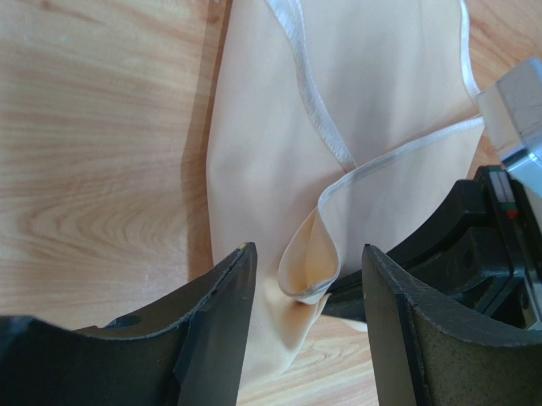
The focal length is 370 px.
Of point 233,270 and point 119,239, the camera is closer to point 233,270.
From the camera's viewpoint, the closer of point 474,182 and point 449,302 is point 449,302.
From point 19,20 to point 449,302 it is 169 mm.
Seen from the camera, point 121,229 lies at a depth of 169 mm.
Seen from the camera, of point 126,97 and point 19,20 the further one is point 126,97.
